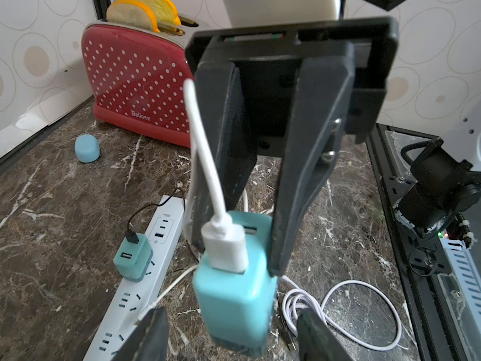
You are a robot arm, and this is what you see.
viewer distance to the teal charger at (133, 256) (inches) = 10.8
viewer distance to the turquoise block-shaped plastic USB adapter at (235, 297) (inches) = 3.1
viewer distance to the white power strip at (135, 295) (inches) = 11.5
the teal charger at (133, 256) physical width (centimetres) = 4.0
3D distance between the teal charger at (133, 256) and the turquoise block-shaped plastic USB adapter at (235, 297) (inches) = 9.1
